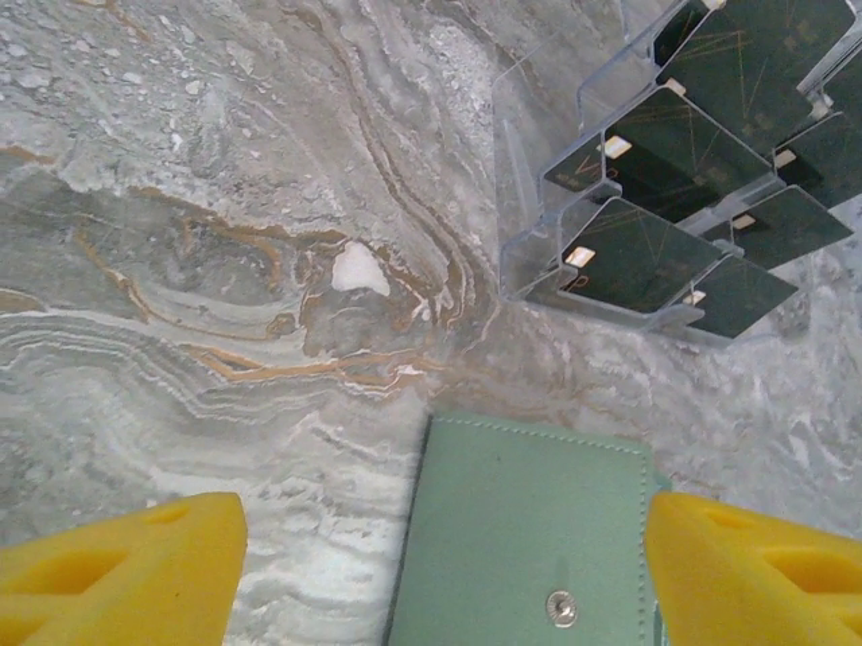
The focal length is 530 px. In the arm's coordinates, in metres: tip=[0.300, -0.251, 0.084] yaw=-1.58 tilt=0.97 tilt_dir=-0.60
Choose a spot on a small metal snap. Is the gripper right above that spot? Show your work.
Small metal snap: at (560, 606)
Spot straight below the gripper: (285, 511)
Gap right in the image: about 0.065 m
Gap up in the image: about -0.025 m
Image right, in the arm's axes = (cos(yaw), sin(yaw)) = (cos(-1.58), sin(-1.58)) = (-0.009, -1.000)
Image up, in the arm's axes = (-sin(yaw), cos(yaw)) = (1.000, -0.009)
Move = gap right * image right + gap up * image up = 0.065 * (-0.009, -1.000) + (-0.025) * (1.000, -0.009) = (-0.026, -0.065) m
Target = tip + move = (0.300, -0.251) + (-0.026, -0.065) = (0.274, -0.316) m
Length of the move = sqrt((-0.026)^2 + (-0.065)^2) = 0.070 m
Lined up (within 0.02 m)? 0.070 >= 0.02, so no
